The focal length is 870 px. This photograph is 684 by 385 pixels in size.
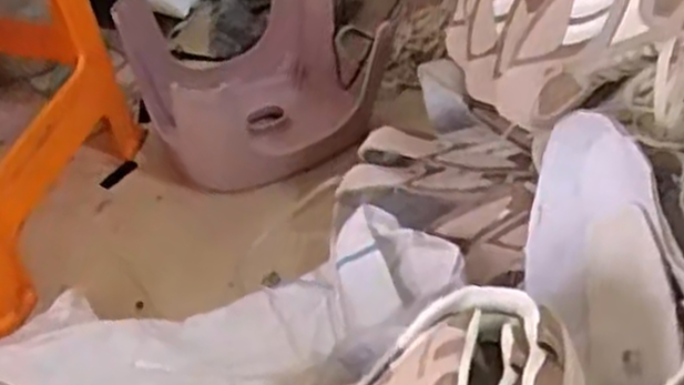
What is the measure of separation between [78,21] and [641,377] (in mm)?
684

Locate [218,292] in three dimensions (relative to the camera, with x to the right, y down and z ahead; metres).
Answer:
(-0.137, 0.111, 0.968)

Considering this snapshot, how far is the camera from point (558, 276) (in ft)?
2.41

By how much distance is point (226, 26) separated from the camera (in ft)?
4.27

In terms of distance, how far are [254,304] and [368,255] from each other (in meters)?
0.13

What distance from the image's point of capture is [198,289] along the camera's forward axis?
0.96m

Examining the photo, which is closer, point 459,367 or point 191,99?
point 459,367

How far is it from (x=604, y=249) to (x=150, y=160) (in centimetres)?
62.3

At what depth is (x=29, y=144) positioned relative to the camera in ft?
3.03

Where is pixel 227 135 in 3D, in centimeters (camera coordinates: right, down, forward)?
(-13.1, -6.5, 99.7)

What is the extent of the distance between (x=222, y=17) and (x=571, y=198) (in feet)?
2.38

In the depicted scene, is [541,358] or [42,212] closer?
[541,358]

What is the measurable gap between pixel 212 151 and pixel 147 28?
0.21 meters

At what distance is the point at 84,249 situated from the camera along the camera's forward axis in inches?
41.24

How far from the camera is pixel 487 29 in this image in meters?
0.78

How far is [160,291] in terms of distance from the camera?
95.2 cm

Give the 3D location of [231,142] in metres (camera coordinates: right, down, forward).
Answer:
(-0.129, -0.058, 1.006)

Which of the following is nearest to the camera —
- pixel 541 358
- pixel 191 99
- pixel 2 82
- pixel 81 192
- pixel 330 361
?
pixel 541 358

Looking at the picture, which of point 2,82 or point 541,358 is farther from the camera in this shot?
point 2,82

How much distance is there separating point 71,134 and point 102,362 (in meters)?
0.31

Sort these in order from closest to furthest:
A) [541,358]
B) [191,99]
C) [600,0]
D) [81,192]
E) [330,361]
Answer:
[541,358] < [600,0] < [330,361] < [191,99] < [81,192]

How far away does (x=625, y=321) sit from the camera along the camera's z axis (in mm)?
684

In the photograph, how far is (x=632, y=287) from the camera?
2.235 ft
